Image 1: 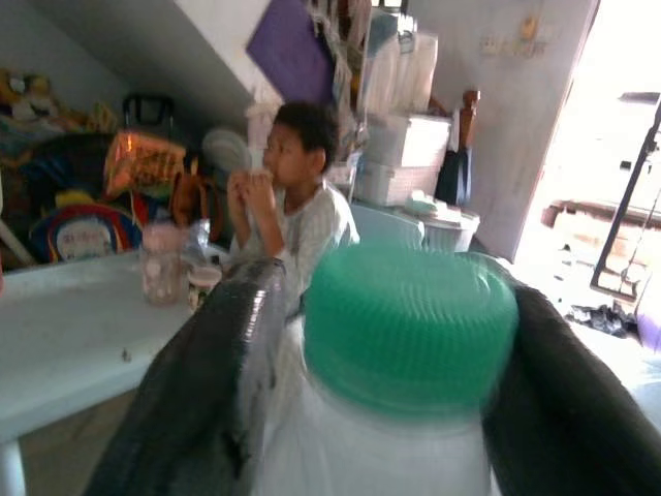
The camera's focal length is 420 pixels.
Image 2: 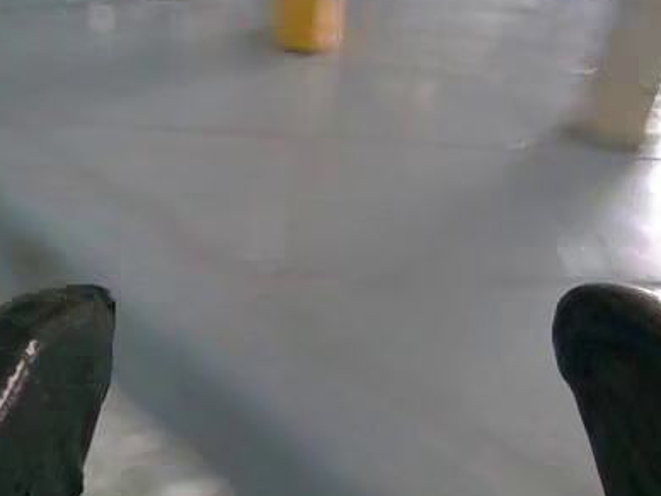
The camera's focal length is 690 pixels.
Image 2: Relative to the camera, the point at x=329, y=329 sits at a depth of 20 cm.
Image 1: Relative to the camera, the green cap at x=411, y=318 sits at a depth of 6 cm.
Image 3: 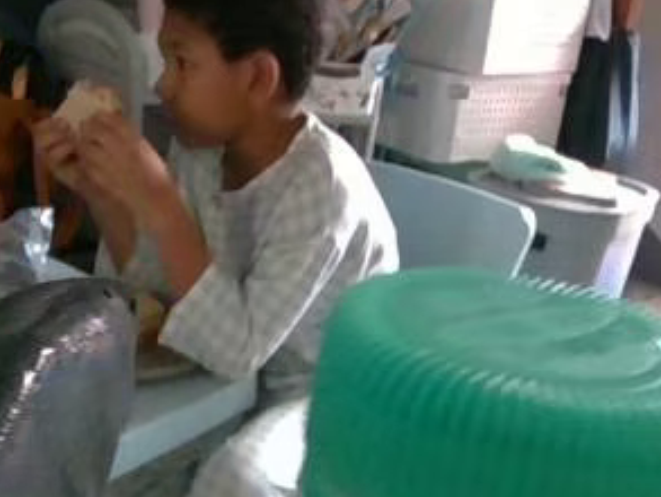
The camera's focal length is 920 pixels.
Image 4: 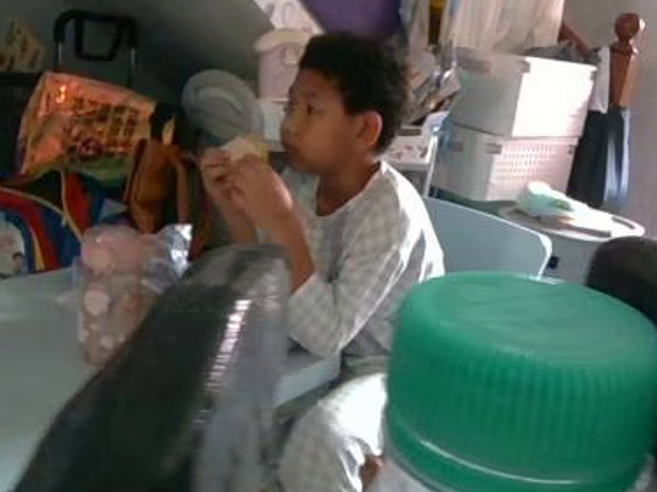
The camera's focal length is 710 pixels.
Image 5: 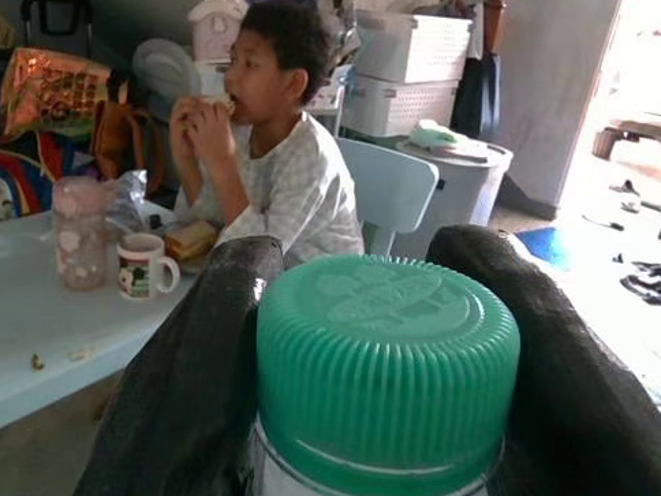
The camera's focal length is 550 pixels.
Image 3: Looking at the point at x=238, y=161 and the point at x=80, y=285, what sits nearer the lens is the point at x=80, y=285.
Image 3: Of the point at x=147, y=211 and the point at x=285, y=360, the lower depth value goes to the point at x=147, y=211.
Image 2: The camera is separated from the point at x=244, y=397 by 17 cm.
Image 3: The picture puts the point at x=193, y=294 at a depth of 104 cm.
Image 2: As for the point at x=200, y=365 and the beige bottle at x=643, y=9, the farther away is the beige bottle at x=643, y=9.
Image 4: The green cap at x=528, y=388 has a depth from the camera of 7 cm.
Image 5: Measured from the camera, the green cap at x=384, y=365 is 6 cm away.
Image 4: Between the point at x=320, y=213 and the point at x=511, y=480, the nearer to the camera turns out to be the point at x=511, y=480.
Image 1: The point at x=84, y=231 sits 131 cm from the camera.
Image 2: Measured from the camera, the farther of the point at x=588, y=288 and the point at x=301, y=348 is the point at x=301, y=348.
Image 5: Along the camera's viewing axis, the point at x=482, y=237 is 9 cm out.
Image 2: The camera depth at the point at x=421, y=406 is 18 cm.
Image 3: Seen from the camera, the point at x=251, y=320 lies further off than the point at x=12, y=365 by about 99 cm.
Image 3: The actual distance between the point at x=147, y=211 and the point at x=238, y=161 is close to 16 cm.
